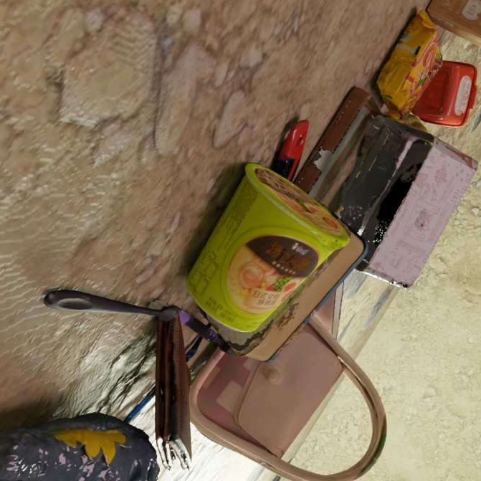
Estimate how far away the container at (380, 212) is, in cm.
92.8
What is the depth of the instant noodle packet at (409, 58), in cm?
79.4
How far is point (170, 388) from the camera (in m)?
0.588
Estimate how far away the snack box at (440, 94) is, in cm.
92.0
